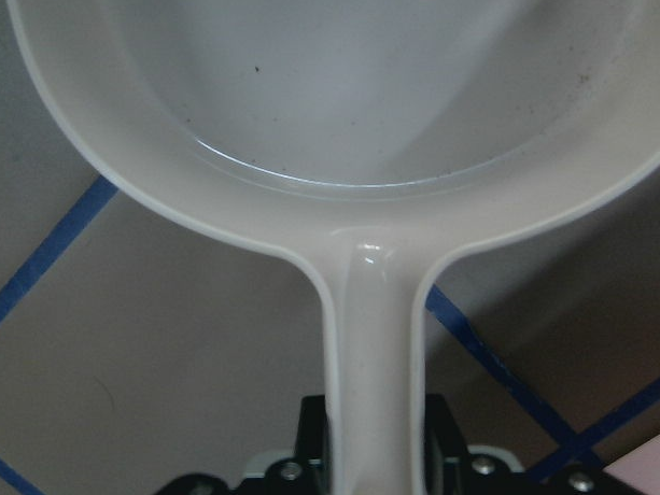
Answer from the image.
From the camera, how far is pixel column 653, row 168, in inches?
6.0 inches

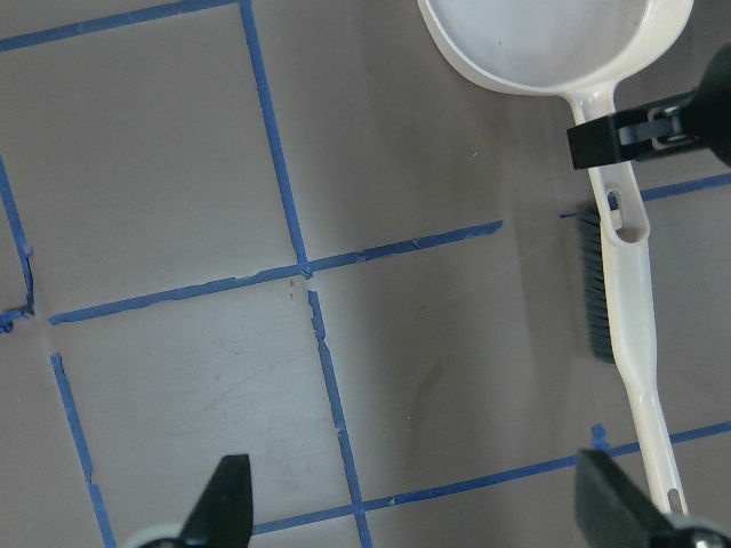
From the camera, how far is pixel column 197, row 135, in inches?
18.2 inches

